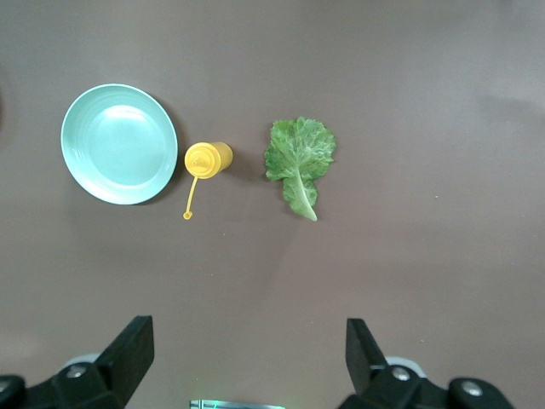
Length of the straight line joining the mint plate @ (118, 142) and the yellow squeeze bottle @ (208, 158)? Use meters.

0.241 m

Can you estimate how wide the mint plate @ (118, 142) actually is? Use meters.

0.198 m

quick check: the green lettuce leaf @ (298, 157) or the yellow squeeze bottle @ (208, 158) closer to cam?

The yellow squeeze bottle

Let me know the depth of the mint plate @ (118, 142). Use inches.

22.3 in

